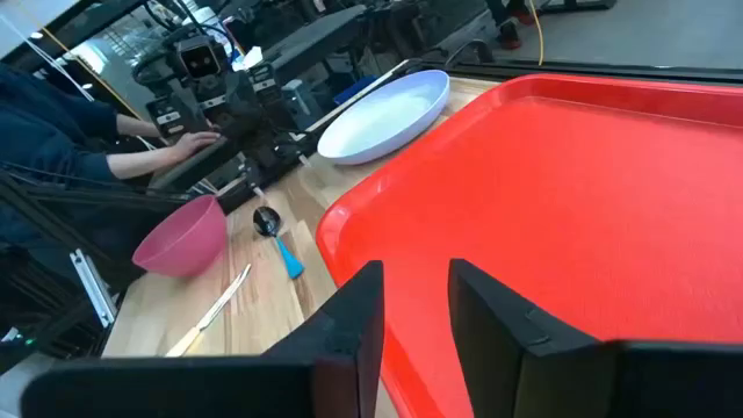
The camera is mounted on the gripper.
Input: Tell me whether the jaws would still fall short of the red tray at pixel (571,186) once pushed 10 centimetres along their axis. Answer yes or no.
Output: Yes.
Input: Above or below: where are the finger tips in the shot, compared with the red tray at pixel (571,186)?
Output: Below.
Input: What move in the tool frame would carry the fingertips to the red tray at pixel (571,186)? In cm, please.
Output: Right: 16.0 centimetres / down: 4.0 centimetres / forward: 22.5 centimetres.
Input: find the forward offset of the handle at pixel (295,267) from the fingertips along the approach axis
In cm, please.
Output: 30.9 centimetres.
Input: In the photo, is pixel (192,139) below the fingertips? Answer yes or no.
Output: No.
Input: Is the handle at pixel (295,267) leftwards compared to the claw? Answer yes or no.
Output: Yes.
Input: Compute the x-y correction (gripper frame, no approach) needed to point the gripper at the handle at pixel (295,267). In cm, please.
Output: Left: 11.6 centimetres / down: 16.9 centimetres.
